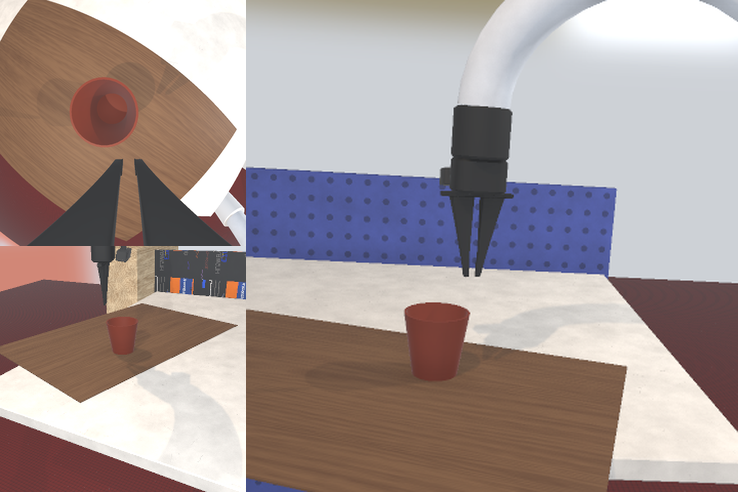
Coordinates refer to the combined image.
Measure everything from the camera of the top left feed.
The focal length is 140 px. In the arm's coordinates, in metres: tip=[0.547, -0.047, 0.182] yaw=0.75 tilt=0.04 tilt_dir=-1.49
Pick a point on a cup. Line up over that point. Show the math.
Cup: at (103, 112)
Where the gripper would land: (130, 127)
Error right in the picture ≈ -0.049 m
Error up in the picture ≈ 0.029 m
Picture right, in the arm's axes = (cos(yaw), sin(yaw)) = (cos(0.75), sin(0.75)) = (0.732, 0.682)
Picture up, in the arm's axes = (-sin(yaw), cos(yaw)) = (-0.682, 0.732)
Move = error right × picture right + error up × picture up = -0.049 × (0.732, 0.682) + 0.029 × (-0.682, 0.732) = (-0.056, -0.012) m
New position = tip + move = (0.547, -0.047) + (-0.056, -0.012) = (0.491, -0.059) m
Distance to move = √((-0.056)² + (-0.012)²) = 0.057 m
Lined up before the move (within 0.02 m)? 0.057 ≥ 0.02, so no
